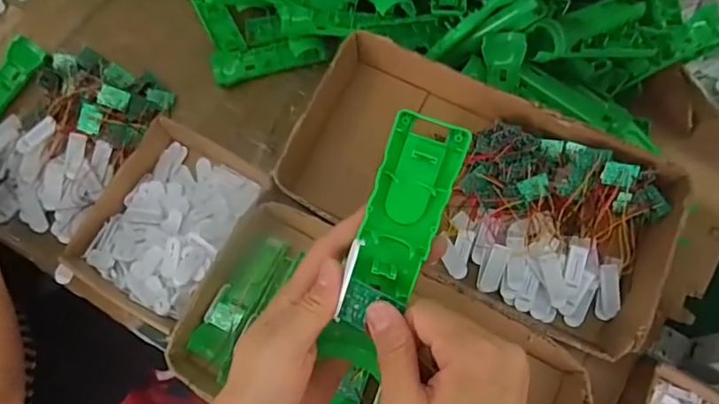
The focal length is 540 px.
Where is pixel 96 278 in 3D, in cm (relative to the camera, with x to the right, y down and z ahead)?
(-32.9, 9.6, 67.0)

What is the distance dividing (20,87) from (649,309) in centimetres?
84.5

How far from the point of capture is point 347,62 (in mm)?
649

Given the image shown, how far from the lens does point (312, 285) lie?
309mm

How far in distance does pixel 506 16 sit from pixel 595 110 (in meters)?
0.169

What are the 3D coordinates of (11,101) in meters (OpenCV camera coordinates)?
(-0.487, -0.141, 0.752)

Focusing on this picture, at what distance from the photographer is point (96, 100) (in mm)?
710

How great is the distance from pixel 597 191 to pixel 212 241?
1.503 ft

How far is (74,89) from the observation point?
0.714 meters

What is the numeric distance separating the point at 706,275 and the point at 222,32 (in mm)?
736

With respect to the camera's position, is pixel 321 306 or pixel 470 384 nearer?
pixel 470 384

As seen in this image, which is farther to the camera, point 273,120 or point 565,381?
point 273,120

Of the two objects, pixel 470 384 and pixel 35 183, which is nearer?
pixel 470 384

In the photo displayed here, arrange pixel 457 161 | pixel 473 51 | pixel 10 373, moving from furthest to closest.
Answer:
pixel 473 51, pixel 10 373, pixel 457 161

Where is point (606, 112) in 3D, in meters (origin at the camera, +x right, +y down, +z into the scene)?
(0.319, -0.116, 0.694)

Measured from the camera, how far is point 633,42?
0.670m

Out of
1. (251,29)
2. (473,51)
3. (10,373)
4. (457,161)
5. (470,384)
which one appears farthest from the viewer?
(251,29)

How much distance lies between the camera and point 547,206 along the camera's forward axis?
0.627m

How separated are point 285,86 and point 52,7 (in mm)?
381

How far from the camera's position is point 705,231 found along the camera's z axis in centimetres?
69.9

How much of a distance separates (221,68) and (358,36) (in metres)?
0.223

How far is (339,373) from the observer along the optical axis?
1.123 ft

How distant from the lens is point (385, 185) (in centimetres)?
29.8
